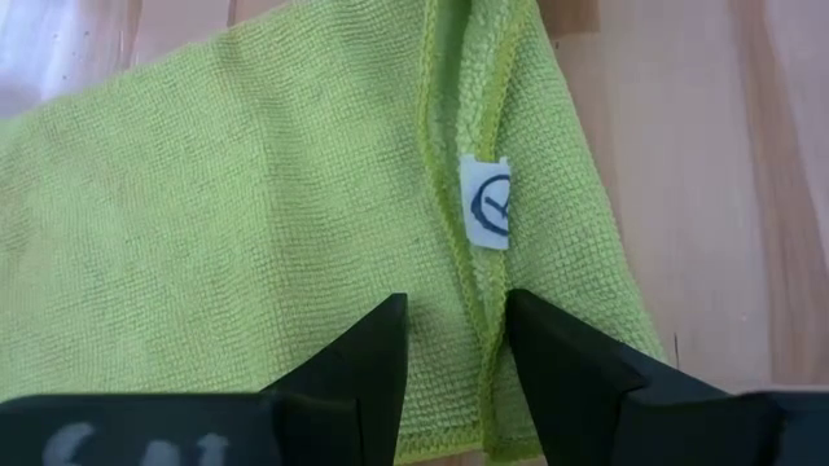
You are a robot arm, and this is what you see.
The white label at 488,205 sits 2.9 centimetres from the gripper's fingertips.
